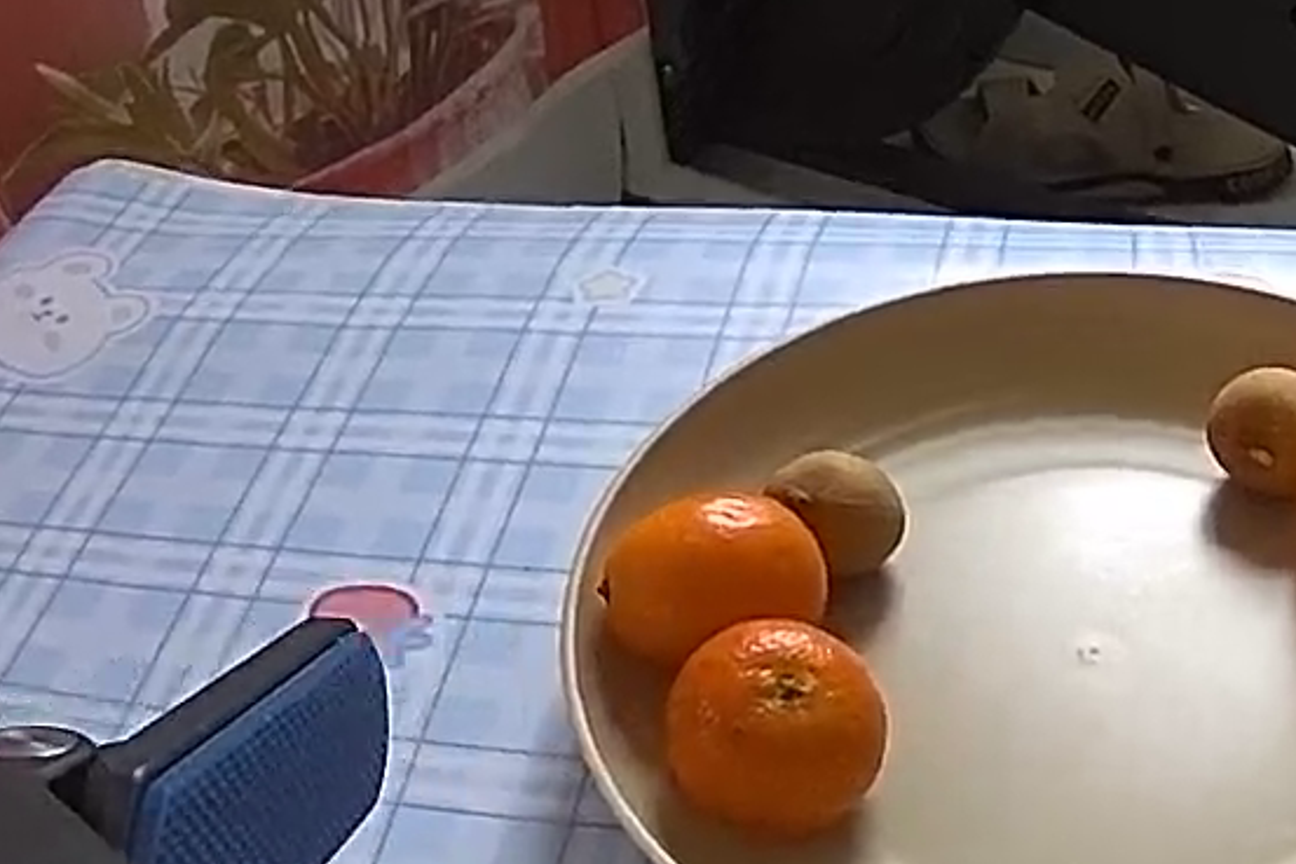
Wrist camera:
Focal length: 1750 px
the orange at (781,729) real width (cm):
4
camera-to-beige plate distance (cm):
30
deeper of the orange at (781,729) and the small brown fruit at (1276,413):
small brown fruit
